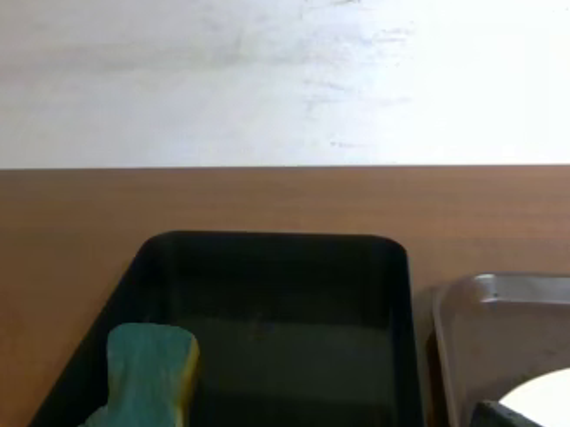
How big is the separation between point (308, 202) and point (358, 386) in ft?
0.797

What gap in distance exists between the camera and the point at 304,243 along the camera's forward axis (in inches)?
16.24

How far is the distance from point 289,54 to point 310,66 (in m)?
0.024

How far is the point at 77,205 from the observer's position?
1.859 ft

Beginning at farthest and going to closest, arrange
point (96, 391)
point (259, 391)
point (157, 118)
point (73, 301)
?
point (157, 118)
point (73, 301)
point (259, 391)
point (96, 391)

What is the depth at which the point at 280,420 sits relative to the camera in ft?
1.029

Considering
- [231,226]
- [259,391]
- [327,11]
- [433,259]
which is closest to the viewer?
[259,391]

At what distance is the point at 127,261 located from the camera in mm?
469

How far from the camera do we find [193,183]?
0.606 metres

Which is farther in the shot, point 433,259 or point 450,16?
point 450,16

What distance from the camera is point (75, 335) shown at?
15.06 inches

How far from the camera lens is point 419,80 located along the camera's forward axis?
0.575 m

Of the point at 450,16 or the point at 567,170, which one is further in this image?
the point at 567,170

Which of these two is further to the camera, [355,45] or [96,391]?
[355,45]

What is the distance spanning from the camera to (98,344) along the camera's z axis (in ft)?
1.047

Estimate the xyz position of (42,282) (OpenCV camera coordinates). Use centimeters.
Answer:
(-20.1, 5.7, 44.3)

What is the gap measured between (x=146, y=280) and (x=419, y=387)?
0.657 ft

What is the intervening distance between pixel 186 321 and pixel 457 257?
214 mm

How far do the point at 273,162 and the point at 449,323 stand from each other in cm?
29.8

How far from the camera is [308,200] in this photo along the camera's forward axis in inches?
21.87

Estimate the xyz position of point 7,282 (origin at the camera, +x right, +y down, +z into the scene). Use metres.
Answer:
(-0.233, 0.058, 0.444)

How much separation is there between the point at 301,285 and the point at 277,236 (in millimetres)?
42

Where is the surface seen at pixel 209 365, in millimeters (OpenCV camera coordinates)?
(-48, 97, 353)
